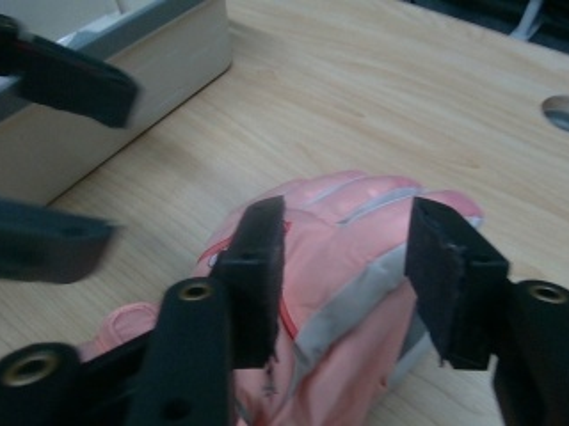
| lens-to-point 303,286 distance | 14.0 centimetres |
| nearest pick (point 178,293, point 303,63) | point 178,293 |
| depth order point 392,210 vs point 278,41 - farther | point 278,41 |
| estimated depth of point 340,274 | 13.8 centimetres |
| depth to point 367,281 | 13.7 centimetres |
